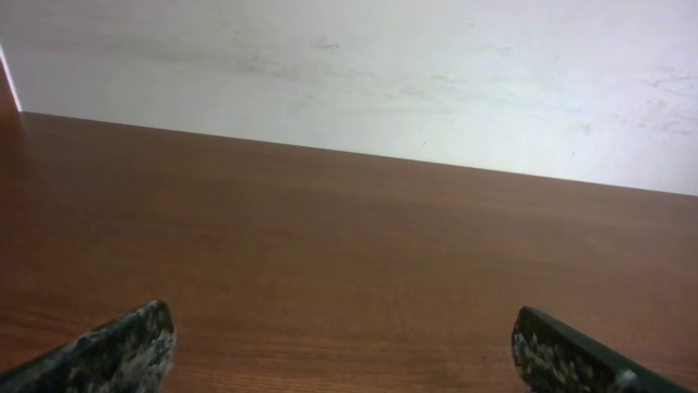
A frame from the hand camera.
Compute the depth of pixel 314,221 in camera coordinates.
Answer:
43.5 cm
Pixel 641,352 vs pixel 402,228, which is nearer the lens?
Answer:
pixel 641,352
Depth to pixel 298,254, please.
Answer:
37.7 cm
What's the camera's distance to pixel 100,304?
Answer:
29.1 cm
